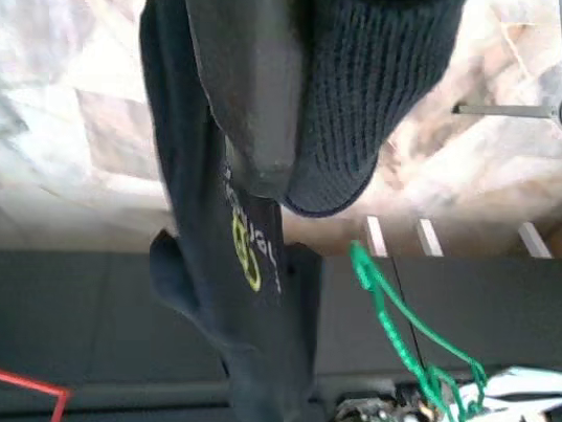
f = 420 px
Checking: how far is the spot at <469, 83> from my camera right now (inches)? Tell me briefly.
Relative to the camera, the spot at <469, 83> sits at a depth of 39.5 in.
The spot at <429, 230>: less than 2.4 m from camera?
Yes.
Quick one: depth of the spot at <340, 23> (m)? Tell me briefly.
The spot at <340, 23> is at a depth of 0.072 m.
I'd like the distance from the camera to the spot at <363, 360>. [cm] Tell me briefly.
The spot at <363, 360> appears at a camera distance of 95.8 cm.
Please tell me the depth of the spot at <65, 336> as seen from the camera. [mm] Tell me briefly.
The camera sees the spot at <65, 336> at a depth of 897 mm.
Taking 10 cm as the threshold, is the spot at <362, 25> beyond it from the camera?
No.
